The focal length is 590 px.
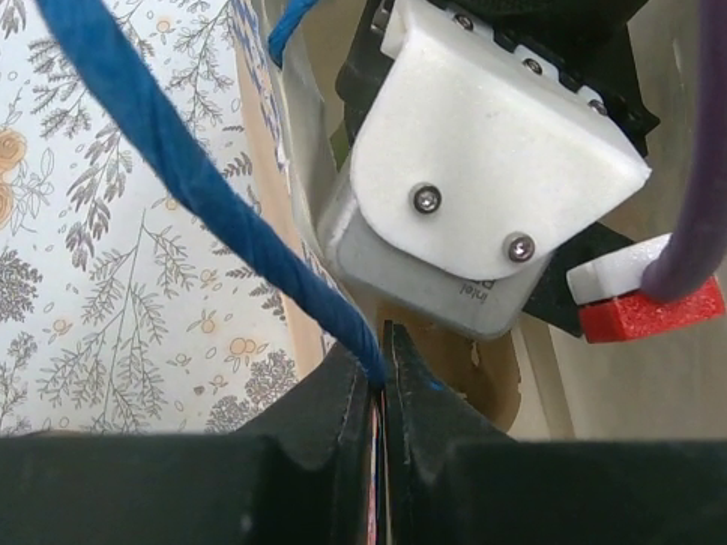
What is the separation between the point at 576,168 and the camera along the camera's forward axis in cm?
10.2

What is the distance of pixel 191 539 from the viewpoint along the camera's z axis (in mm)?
30

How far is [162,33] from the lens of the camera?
0.428m

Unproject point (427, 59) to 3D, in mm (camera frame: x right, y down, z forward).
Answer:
(11, -35, 96)

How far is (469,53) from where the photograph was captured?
0.328 ft

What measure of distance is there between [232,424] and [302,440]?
0.325 metres

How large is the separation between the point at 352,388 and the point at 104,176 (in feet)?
1.207

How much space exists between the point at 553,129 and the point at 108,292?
0.360 m

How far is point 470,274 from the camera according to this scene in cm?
10.6

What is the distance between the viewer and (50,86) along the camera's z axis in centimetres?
42.0

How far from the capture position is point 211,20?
43.1 cm

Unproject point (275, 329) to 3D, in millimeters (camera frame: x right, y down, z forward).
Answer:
(-58, 38, 393)

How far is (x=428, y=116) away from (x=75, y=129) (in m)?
0.388

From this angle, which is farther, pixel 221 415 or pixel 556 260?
pixel 221 415

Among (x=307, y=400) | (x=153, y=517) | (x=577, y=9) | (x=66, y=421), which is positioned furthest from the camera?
(x=66, y=421)

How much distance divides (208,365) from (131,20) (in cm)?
25.8

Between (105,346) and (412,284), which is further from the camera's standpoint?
(105,346)

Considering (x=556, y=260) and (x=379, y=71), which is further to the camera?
(x=379, y=71)

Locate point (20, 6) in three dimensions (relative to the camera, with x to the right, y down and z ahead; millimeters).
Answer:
(-250, -194, 431)

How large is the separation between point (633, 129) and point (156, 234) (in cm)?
32.8

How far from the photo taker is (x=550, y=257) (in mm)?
110

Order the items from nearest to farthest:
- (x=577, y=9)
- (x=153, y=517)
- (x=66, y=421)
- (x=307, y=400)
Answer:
(x=153, y=517)
(x=307, y=400)
(x=577, y=9)
(x=66, y=421)

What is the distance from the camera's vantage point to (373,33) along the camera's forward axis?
0.477ft
